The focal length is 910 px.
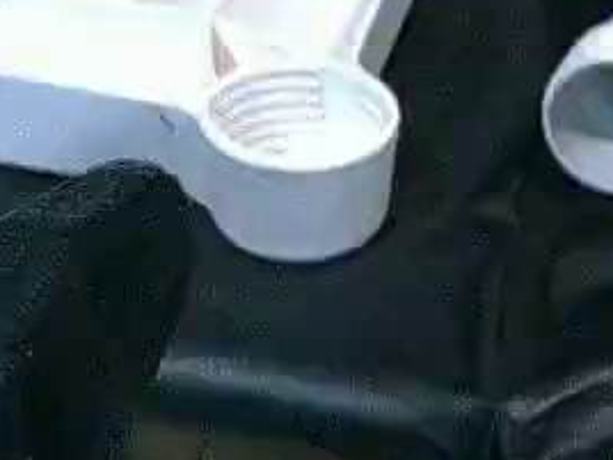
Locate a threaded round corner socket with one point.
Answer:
[300,120]

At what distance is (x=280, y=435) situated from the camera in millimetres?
243

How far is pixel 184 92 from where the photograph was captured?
28.2 centimetres

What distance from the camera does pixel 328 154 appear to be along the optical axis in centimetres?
26.2

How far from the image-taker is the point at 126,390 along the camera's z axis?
89 millimetres

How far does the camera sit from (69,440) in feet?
0.263
